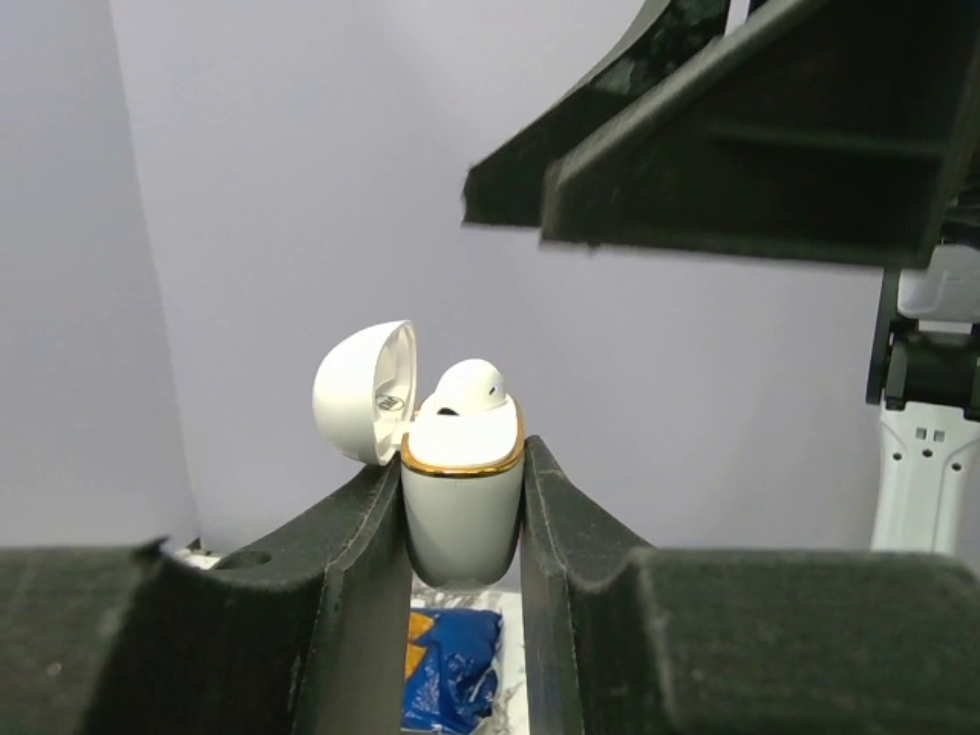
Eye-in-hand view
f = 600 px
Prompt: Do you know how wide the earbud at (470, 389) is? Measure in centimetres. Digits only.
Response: 1.6

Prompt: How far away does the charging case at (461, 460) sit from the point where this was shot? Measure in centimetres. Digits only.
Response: 10.4

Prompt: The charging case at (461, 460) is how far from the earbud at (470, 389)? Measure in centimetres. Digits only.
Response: 2.6

